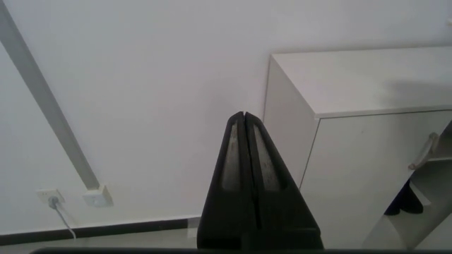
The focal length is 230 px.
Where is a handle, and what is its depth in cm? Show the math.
Location: (431, 147)
Edge pixels: (414, 170), (437, 134)
Size in the image = √((437 − 414)² + (170 − 134)²) = 43 px
Actual size ≈ 7.5 cm
Distance from the camera = focal length × actual size / size in the image = 230 × 7.5 / 43 = 40.1 cm
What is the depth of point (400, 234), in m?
0.74
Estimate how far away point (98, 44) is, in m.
0.46
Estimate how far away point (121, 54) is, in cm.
48.1
